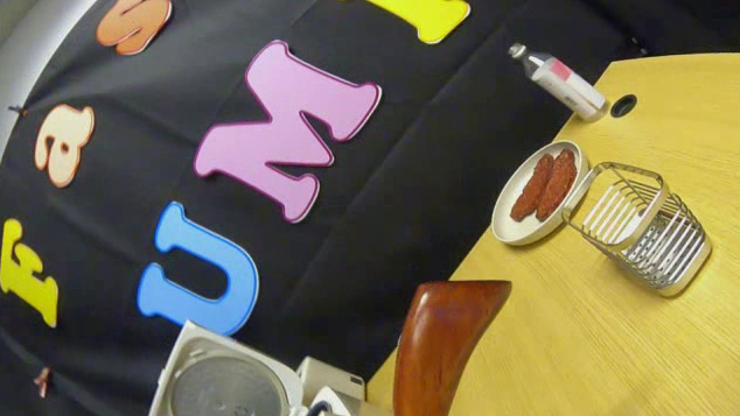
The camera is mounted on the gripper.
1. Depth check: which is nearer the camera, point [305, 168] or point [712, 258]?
Point [712, 258].
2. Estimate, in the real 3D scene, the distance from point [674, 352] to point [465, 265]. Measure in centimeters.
49.2 cm.
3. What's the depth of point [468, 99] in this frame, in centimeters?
74.7 cm.
